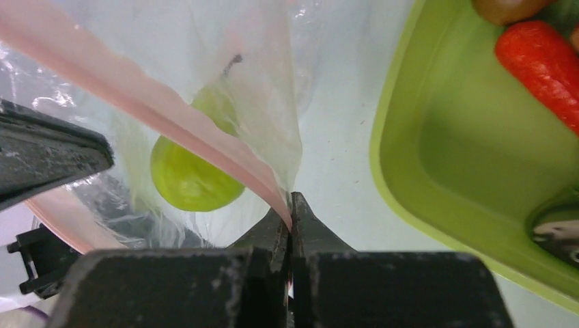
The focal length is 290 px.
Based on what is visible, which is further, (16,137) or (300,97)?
(300,97)

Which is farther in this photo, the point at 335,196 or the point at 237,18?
the point at 237,18

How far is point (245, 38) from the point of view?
343mm

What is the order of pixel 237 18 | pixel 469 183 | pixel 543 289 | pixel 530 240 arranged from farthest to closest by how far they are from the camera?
pixel 237 18
pixel 469 183
pixel 530 240
pixel 543 289

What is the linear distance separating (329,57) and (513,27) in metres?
0.16

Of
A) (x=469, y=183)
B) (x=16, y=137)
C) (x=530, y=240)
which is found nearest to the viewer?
(x=16, y=137)

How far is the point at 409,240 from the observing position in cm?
28.8

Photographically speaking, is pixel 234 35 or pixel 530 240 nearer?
pixel 530 240

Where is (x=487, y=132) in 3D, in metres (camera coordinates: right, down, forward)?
(0.173, -0.029, 0.258)

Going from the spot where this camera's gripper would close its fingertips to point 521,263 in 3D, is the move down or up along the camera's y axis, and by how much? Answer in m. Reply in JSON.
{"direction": "down", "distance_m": 0.052}

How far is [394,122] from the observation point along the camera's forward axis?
9.31 inches

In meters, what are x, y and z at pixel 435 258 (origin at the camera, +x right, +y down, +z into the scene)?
(0.017, 0.011, 0.034)

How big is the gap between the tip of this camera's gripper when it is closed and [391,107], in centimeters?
12.5

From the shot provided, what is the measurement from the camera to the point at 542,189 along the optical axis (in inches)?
9.49

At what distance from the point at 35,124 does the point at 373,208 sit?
0.890 ft

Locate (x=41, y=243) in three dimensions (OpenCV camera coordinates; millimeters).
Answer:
(-279, 87, 324)

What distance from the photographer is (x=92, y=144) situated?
123 mm

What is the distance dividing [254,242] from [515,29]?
257mm

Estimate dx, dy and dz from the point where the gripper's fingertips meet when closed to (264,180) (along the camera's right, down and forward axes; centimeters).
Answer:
(-1.0, -1.2, -3.9)

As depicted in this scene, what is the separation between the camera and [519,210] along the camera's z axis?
248 mm

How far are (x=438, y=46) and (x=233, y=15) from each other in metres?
0.23

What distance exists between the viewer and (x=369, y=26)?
302 mm

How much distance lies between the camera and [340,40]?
315 mm

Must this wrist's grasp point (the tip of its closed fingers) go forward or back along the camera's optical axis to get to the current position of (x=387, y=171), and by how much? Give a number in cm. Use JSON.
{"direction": "forward", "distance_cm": 8.0}

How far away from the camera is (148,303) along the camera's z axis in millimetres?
31

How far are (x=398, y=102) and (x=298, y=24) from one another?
169mm

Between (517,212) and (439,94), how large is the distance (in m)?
0.12
